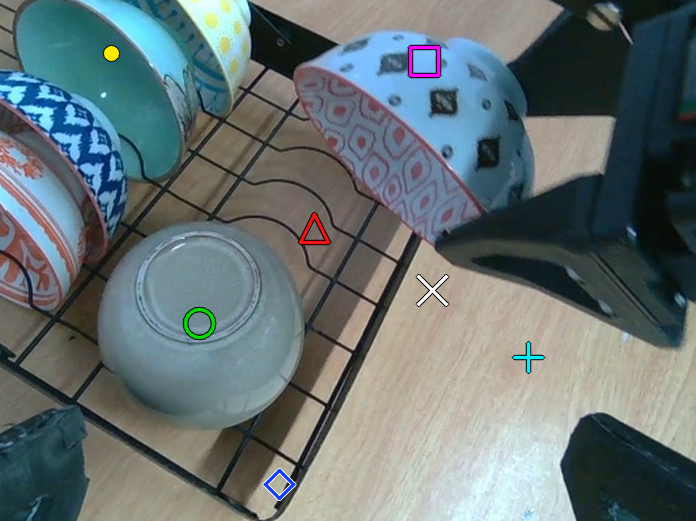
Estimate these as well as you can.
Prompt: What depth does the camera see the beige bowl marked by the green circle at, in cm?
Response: Approx. 23.2 cm.

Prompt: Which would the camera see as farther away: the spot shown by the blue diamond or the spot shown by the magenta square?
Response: The spot shown by the blue diamond.

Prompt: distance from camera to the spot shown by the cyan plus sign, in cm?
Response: Approx. 35.7 cm.

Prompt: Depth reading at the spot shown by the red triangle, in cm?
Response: Approx. 36.2 cm.

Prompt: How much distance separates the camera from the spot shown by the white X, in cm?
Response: Approx. 36.4 cm.

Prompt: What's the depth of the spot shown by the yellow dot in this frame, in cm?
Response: Approx. 30.2 cm.

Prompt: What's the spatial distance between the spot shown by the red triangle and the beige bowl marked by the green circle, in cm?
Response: Approx. 14.7 cm.

